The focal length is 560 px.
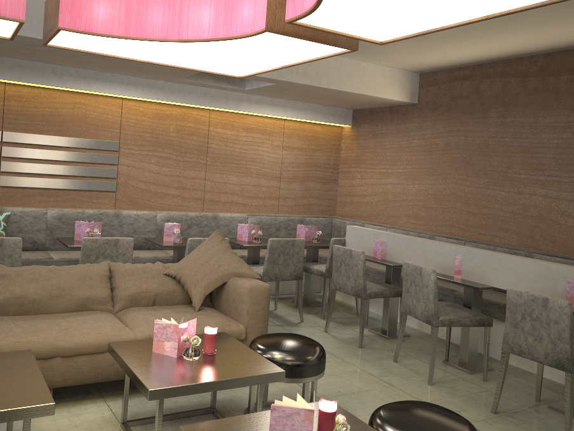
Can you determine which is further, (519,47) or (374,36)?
(519,47)

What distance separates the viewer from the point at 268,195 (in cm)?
659

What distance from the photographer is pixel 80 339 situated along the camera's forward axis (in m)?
3.02

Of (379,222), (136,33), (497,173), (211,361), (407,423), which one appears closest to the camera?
(407,423)

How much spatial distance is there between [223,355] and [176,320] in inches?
27.5

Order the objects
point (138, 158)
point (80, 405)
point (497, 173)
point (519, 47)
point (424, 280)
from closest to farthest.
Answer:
point (80, 405) → point (424, 280) → point (519, 47) → point (497, 173) → point (138, 158)

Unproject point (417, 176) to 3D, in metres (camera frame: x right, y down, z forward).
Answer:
(1.38, -0.41, 5.94)

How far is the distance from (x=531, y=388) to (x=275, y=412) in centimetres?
271

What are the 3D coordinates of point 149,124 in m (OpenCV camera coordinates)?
(-1.43, -0.94, 5.75)

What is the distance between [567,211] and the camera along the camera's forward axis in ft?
14.9

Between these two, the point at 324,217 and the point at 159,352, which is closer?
the point at 159,352

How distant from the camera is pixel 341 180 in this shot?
278 inches

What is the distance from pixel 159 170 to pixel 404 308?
118 inches

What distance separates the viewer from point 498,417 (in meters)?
3.38

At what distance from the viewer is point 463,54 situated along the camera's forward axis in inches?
195

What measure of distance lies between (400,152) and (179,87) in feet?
8.13

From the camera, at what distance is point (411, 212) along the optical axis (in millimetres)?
6008

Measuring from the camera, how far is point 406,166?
608cm

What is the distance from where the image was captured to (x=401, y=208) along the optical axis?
6.14m

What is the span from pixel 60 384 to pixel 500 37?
3870 mm

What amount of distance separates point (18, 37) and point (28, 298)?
1965 millimetres

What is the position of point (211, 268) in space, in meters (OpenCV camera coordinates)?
(-0.50, 0.35, 3.72)

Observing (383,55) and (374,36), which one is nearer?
(374,36)
